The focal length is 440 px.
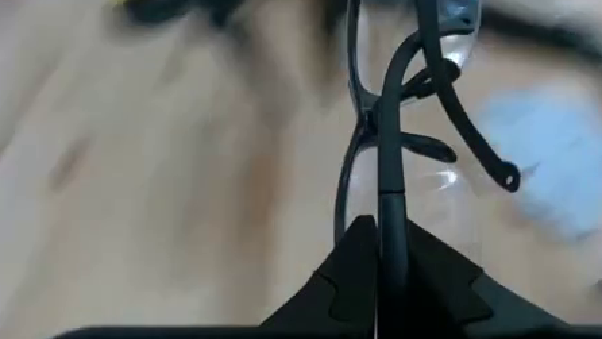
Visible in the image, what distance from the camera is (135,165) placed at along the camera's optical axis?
0.301 metres

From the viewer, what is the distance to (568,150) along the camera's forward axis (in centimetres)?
38.6

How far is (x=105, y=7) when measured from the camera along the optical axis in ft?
1.267

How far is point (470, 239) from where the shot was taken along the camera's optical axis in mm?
320

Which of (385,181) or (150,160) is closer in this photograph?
(385,181)

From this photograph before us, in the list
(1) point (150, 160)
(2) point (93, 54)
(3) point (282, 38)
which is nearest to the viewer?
(1) point (150, 160)

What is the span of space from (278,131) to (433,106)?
15.7 centimetres

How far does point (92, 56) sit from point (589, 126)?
454 millimetres

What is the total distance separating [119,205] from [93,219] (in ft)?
0.053

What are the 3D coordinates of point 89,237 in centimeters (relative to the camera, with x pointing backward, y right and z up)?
(-26.7, -12.2, -3.9)

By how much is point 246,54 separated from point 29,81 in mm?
162

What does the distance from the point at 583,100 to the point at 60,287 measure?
48.6 cm

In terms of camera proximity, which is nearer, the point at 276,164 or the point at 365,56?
the point at 276,164

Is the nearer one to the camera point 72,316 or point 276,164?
point 72,316

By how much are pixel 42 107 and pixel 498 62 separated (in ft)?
1.425

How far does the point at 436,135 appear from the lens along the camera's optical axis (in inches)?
14.97

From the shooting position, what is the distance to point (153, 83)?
1.141ft

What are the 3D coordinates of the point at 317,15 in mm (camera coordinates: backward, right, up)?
(-448, 18, 158)

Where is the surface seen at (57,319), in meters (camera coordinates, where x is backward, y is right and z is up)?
(-0.238, -0.125, -0.077)

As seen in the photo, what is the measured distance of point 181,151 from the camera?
1.035ft

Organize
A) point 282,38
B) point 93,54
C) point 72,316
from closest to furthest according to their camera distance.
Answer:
point 72,316 < point 93,54 < point 282,38

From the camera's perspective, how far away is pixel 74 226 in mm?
269

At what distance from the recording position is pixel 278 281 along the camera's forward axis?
0.273 meters
